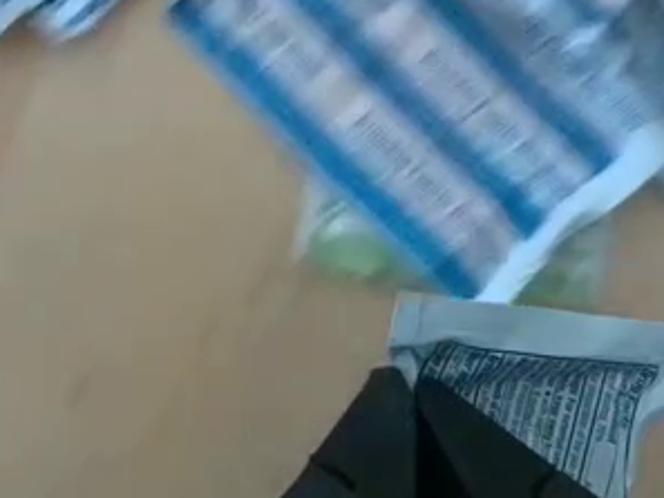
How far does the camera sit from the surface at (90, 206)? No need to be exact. Looks like 13 cm.
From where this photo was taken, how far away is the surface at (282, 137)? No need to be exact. It's about 14 cm away.
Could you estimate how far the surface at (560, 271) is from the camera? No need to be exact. The depth is 14 cm.
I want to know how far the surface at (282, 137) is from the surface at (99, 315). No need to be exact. Somewhere around 5 cm.
